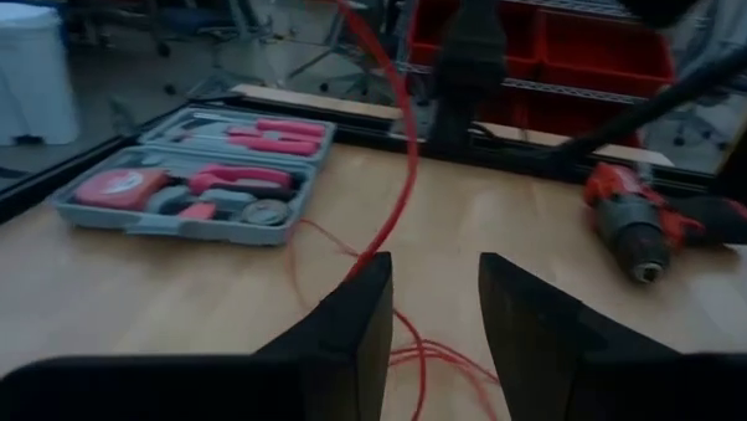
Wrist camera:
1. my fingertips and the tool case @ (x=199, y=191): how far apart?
13.5 inches
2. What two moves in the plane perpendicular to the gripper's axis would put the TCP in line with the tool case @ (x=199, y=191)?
left by 8.0 inches, down by 2.7 inches
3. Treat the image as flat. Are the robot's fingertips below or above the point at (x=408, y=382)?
above
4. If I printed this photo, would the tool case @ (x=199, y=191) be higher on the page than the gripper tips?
yes
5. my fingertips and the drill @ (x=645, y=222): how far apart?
13.3 inches
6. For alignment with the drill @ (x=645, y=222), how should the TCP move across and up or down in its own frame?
right by 8.5 inches, down by 3.5 inches
